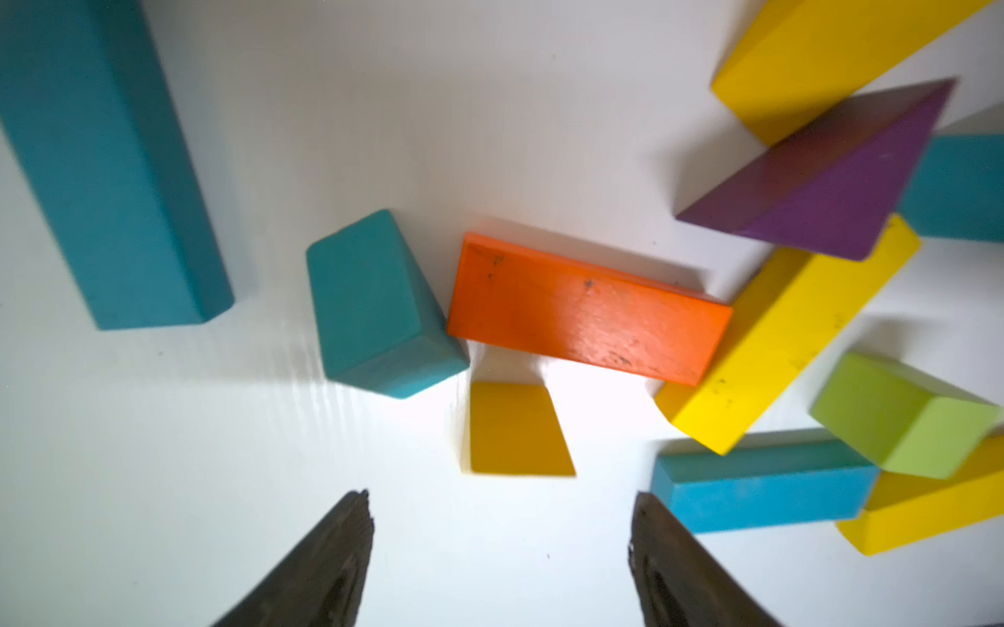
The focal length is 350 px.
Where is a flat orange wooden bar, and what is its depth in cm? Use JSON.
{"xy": [589, 310], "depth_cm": 10.7}
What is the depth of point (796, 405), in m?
0.15
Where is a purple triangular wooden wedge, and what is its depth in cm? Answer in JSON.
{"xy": [826, 180], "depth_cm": 8.6}
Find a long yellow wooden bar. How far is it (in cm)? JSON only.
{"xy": [787, 337], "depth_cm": 11.8}
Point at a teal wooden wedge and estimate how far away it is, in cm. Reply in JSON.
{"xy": [376, 303], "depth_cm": 9.6}
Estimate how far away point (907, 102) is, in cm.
8.2
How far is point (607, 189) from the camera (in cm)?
10.8
